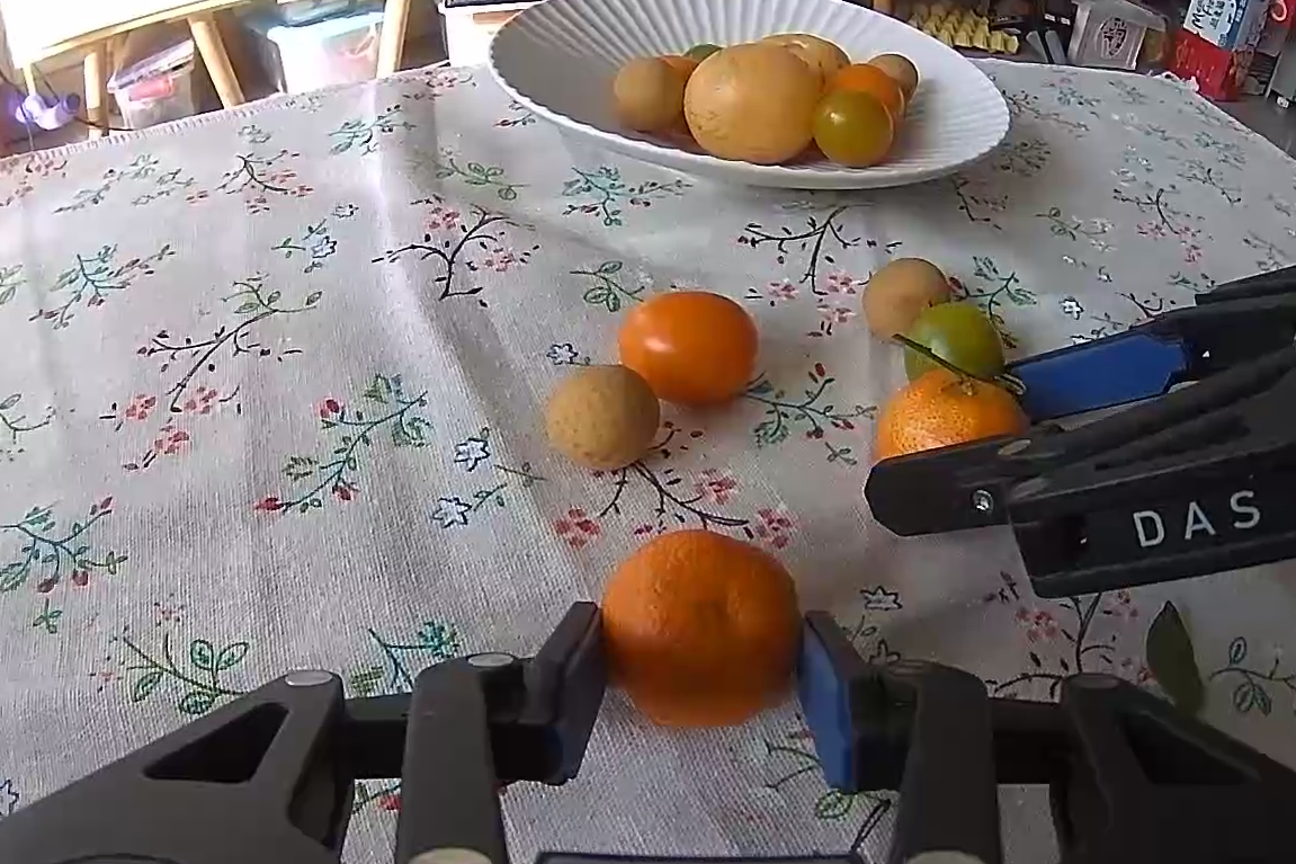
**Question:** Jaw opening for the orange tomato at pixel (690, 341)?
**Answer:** 3.5 centimeters

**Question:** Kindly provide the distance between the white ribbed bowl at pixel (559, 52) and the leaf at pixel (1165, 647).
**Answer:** 31.0 centimeters

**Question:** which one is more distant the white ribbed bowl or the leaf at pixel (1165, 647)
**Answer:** the white ribbed bowl

